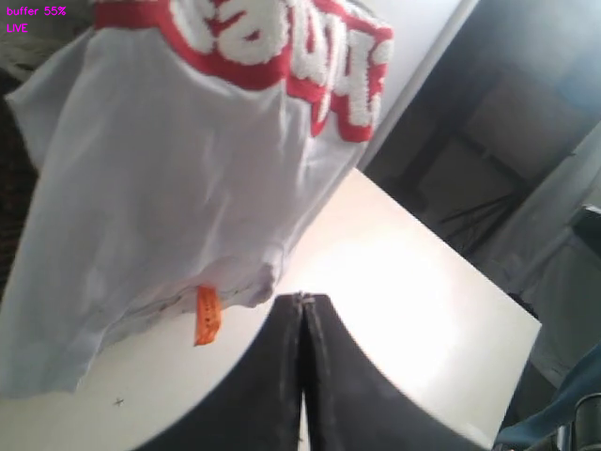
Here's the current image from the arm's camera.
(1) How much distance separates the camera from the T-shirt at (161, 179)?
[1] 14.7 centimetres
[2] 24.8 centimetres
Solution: 2
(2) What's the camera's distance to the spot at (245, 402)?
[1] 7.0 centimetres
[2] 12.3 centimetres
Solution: 1
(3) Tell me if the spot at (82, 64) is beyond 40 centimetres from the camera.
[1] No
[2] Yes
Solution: 1
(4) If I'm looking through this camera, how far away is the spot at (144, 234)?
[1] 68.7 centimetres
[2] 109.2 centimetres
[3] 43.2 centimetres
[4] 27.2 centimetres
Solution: 4
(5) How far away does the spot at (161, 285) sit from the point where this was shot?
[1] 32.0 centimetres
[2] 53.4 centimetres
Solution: 1
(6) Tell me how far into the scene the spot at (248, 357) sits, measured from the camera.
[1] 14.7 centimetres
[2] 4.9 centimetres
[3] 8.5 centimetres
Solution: 3
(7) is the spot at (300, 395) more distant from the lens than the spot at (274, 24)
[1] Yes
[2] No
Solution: 2
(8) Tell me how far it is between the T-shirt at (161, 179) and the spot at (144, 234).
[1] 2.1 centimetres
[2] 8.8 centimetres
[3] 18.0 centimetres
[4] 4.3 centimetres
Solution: 4
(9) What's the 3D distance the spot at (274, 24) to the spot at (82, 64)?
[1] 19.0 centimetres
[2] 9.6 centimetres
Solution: 2
